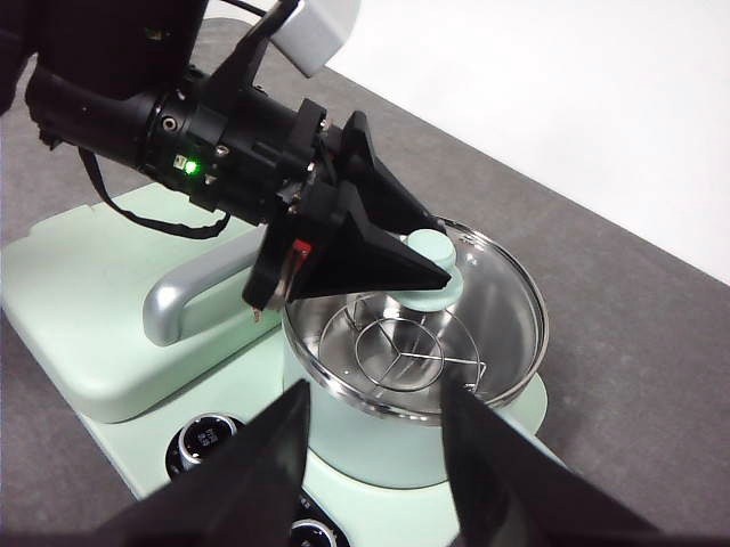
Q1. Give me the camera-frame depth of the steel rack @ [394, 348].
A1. The range from the camera to the steel rack @ [394, 348] is 36.9cm.

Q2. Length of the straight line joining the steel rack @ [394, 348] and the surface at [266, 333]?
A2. Taking depth into account, the steel rack @ [394, 348] and the surface at [266, 333] are 9.6cm apart.

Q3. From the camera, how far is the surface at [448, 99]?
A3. Looking through the camera, the surface at [448, 99] is about 73.7cm away.

